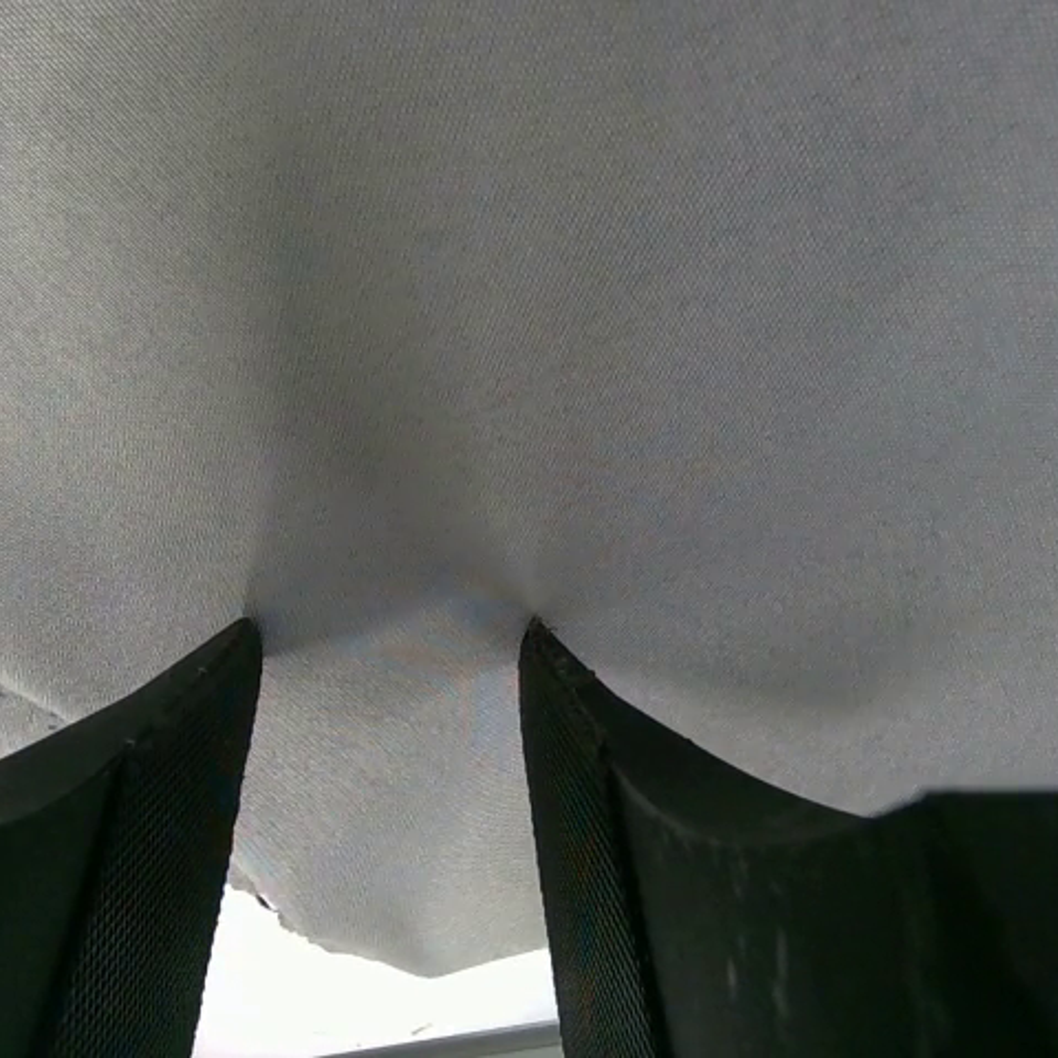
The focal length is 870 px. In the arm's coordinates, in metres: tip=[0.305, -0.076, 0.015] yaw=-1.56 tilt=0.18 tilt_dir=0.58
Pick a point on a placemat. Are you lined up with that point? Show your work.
Placemat: at (488, 289)
Going straight down, the gripper lands at: (383, 633)
Offset right in the image ≈ 0.014 m
Offset up in the image ≈ 0.063 m
Image right, in the arm's axes = (cos(yaw), sin(yaw)) = (cos(-1.56), sin(-1.56)) = (0.011, -1.000)
Image up, in the arm's axes = (-sin(yaw), cos(yaw)) = (1.000, 0.011)
Move = offset right · image right + offset up · image up = 0.014 · (0.011, -1.000) + 0.063 · (1.000, 0.011) = (0.063, -0.013) m
New position = tip + move = (0.305, -0.076) + (0.063, -0.013) = (0.368, -0.089) m
Distance to move = √(0.063² + (-0.013)²) = 0.064 m
Lined up (within 0.02 m)? 0.064 ≥ 0.02, so no
